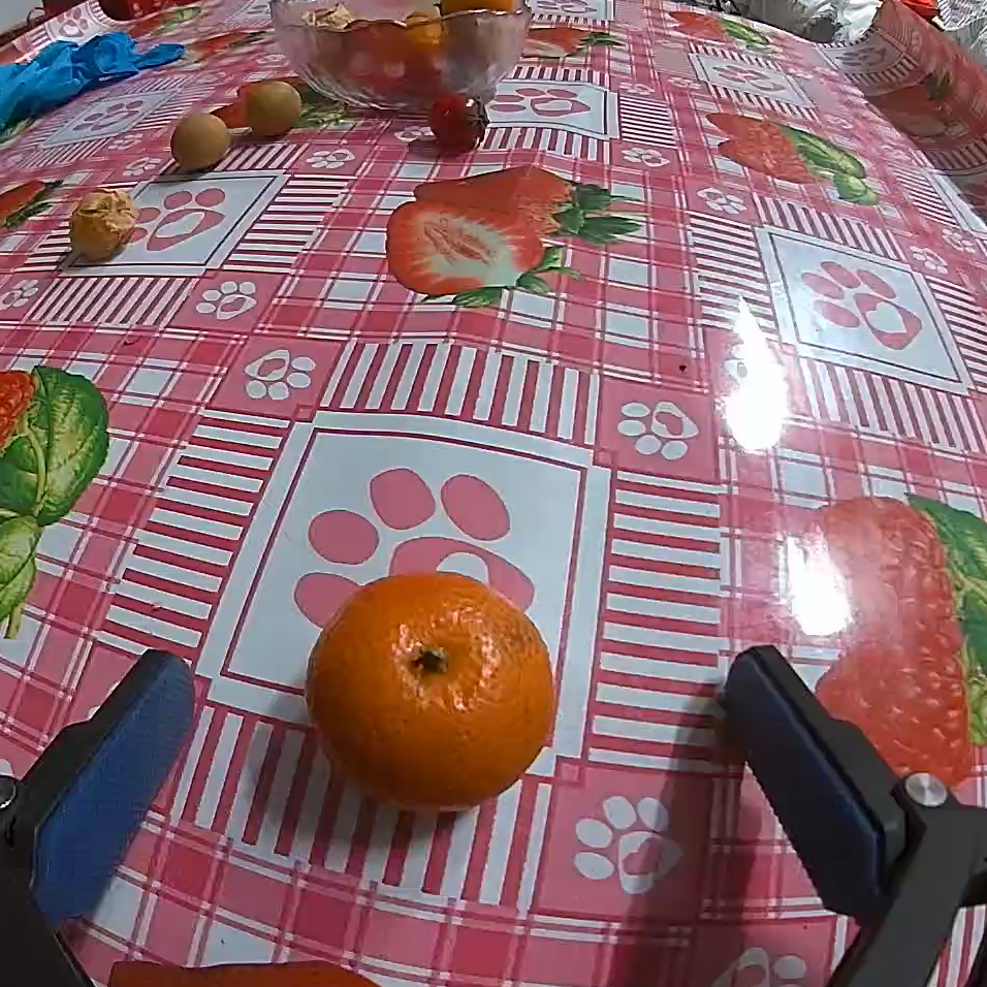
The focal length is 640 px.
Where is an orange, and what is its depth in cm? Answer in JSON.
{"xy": [430, 677], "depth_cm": 8.4}
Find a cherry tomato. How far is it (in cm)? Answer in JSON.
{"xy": [458, 119], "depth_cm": 22.3}
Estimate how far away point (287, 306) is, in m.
0.178
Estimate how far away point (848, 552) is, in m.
0.127
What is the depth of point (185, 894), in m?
0.089
